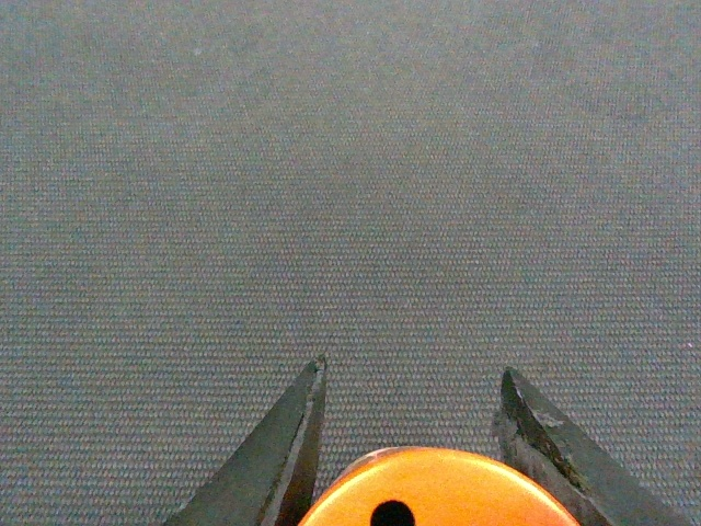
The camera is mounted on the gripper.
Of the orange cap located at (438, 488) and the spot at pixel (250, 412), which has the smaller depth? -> the orange cap located at (438, 488)
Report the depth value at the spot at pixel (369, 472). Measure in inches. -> 2.5 in
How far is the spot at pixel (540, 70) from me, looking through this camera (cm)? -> 21.5 cm
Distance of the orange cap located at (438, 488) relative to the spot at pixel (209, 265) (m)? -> 0.125 m
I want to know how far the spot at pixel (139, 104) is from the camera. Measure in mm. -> 204 mm
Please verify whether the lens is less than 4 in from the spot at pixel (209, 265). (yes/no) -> no
